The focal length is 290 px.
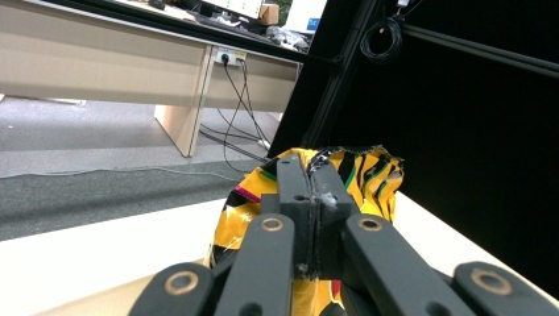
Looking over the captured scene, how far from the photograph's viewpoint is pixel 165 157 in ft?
5.302

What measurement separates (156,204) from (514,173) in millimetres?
1425

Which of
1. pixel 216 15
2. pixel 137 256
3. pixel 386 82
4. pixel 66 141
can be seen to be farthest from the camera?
pixel 216 15

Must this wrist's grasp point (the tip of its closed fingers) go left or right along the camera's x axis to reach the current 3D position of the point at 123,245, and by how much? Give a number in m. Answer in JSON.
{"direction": "left", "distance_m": 0.176}

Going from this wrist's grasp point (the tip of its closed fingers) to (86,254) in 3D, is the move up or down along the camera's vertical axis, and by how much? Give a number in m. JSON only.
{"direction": "down", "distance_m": 0.088}

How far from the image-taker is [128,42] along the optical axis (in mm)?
1170

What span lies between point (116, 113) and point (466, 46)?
194.1 cm

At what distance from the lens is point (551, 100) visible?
918 millimetres

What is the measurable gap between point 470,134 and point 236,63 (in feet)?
3.675

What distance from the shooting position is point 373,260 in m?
0.060

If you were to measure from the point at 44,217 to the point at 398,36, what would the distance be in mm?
1555

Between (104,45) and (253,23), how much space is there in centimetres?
97.2

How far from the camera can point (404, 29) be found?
47.06 inches

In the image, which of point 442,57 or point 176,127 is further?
point 176,127

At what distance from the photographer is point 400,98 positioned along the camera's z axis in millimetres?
1250

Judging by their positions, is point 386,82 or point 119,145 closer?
point 386,82

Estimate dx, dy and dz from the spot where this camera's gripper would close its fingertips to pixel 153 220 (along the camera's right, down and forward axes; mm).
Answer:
(-164, 68, 237)

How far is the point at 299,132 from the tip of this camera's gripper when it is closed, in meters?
1.414

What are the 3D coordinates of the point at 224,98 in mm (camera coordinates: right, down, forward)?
(-300, -339, 1590)

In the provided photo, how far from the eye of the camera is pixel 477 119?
3.474 feet

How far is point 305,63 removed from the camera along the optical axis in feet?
4.249

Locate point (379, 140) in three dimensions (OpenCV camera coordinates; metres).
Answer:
(0.467, -0.088, 1.330)

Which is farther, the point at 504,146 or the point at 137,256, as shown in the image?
the point at 504,146

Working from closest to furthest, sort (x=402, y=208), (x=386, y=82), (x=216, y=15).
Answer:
(x=402, y=208), (x=386, y=82), (x=216, y=15)

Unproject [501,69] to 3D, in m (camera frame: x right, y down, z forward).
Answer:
(0.786, -0.318, 0.999)

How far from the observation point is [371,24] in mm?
1235

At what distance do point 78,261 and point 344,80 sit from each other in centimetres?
128.8
